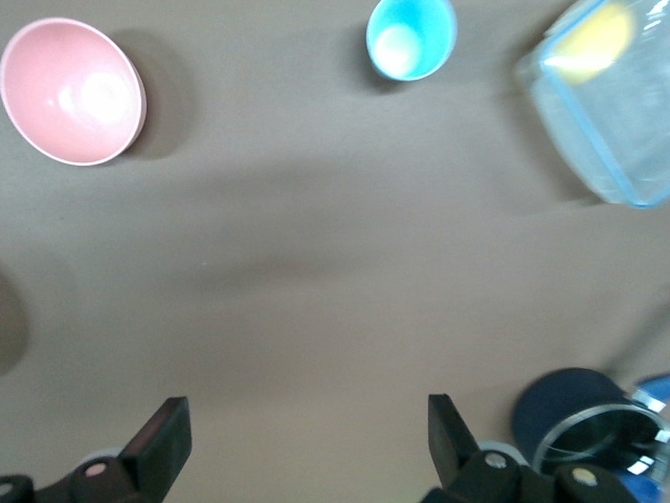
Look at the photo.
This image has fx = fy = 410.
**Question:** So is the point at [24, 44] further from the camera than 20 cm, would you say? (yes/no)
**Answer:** Yes

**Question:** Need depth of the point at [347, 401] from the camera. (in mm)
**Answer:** 563 mm

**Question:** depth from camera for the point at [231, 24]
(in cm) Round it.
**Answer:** 43 cm

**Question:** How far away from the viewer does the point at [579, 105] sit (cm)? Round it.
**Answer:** 41 cm

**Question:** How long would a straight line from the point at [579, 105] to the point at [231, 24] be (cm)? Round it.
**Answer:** 37 cm

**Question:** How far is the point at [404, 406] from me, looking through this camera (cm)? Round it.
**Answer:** 57 cm

